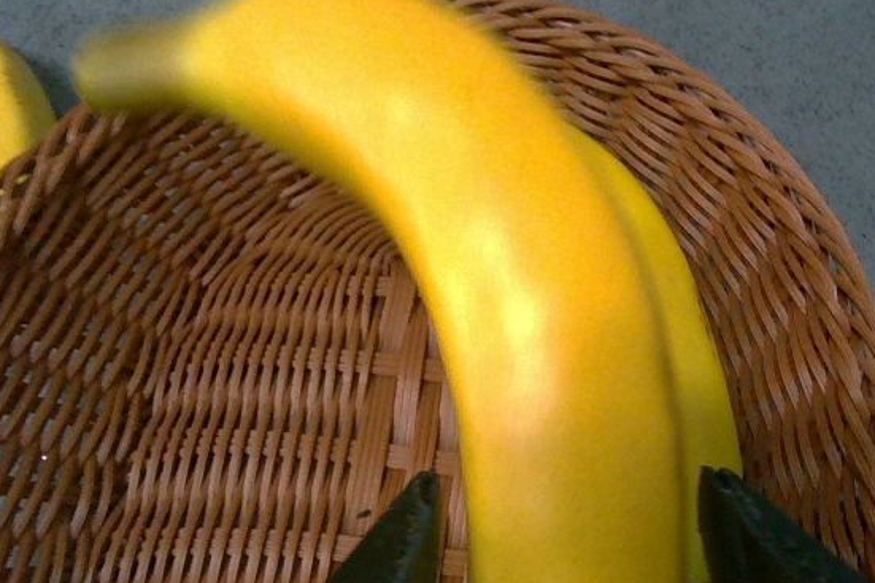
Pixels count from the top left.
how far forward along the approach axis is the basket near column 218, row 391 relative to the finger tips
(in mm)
101mm
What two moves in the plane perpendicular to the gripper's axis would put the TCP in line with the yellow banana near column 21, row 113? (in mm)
left: 191mm; up: 26mm
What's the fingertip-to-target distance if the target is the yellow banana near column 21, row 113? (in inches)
10.3in
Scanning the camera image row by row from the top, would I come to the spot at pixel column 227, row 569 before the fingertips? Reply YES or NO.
NO
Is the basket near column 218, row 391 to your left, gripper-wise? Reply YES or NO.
YES
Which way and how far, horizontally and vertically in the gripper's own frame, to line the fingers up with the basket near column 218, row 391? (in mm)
left: 103mm; down: 52mm
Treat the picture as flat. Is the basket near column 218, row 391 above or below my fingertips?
above
